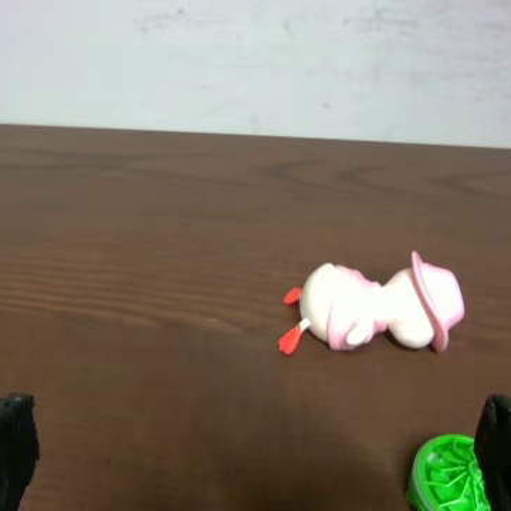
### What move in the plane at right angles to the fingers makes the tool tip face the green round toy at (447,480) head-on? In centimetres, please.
9.5 centimetres to the right / 12.1 centimetres down

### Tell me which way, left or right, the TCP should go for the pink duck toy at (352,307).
Right

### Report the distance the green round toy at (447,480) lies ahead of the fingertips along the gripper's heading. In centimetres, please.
7.9 centimetres

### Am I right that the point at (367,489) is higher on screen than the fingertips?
No

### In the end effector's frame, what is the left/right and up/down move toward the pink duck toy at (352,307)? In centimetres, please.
6.6 centimetres to the right / 8.9 centimetres down

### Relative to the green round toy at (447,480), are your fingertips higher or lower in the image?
Higher

